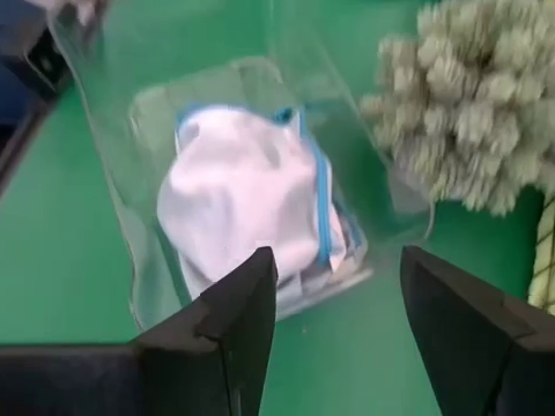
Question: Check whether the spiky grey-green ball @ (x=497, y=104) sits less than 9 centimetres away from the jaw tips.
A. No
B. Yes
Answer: A

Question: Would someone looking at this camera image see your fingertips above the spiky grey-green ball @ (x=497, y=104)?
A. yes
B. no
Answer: B

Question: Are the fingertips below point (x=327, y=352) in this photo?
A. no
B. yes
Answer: A

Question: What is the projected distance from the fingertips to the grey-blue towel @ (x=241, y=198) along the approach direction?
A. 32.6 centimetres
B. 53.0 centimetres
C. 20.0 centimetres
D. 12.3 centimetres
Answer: D

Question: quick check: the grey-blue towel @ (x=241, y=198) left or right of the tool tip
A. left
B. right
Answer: A

